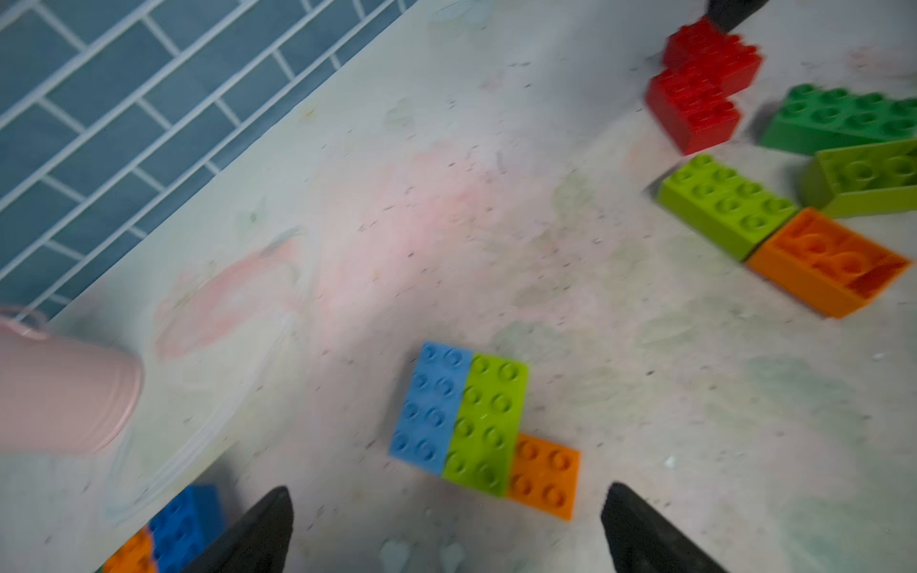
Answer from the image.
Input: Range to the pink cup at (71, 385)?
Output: 252 mm.
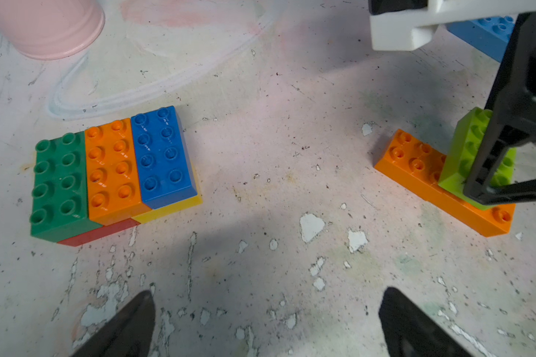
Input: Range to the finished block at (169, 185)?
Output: 162 mm.
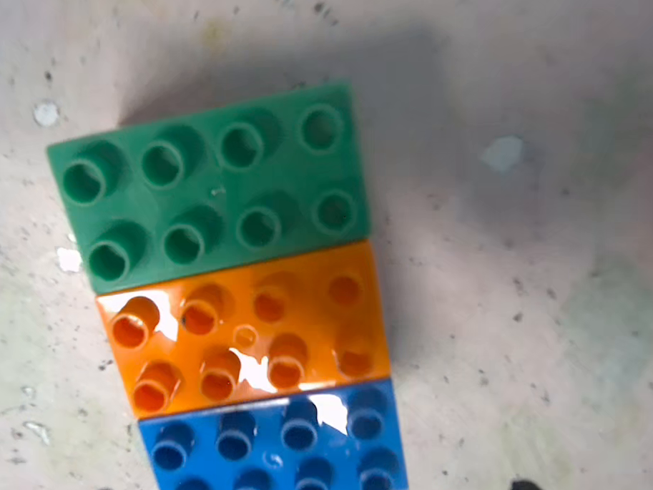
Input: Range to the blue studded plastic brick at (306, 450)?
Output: 114 mm.
